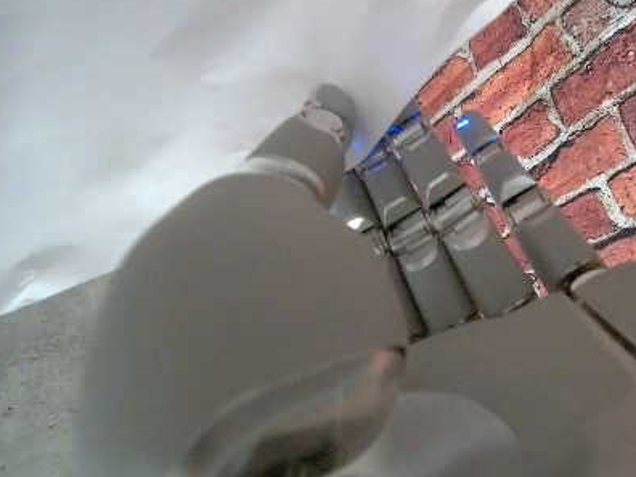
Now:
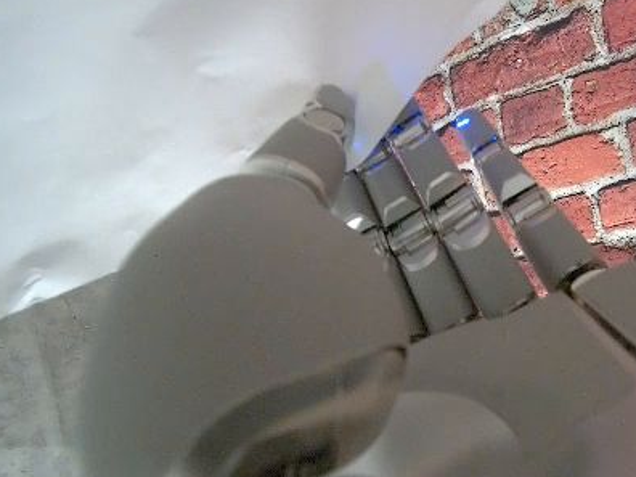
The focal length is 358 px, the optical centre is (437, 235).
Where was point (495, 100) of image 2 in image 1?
[611, 104]
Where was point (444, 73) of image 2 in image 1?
[545, 96]
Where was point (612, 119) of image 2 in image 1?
out of view
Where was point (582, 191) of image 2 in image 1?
out of view
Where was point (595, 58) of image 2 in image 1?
out of view
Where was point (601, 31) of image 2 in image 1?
out of view
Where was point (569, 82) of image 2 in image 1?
out of view
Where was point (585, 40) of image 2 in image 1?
out of view
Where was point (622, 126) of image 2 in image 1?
out of view
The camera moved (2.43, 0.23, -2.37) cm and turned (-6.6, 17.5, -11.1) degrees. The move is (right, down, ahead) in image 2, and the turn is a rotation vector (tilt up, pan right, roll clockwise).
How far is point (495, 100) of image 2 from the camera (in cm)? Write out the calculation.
Same point in image 1: (611, 104)
Lens distortion: small, but non-square pixels can throw off triangulation
Depth by eye ≈ 50.2 cm
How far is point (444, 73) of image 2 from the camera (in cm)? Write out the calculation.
Same point in image 1: (545, 96)
Lens distortion: small, but non-square pixels can throw off triangulation
Depth by eye ≈ 52.7 cm
